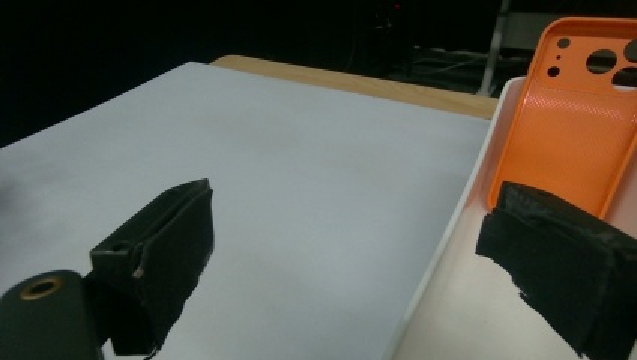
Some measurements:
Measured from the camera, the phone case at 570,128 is 24 cm away.
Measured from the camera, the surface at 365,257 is 26 cm away.
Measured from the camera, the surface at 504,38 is 146 cm away.
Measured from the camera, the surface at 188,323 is 23 cm away.
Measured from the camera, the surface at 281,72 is 60 cm away.
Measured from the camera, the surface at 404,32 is 195 cm away.
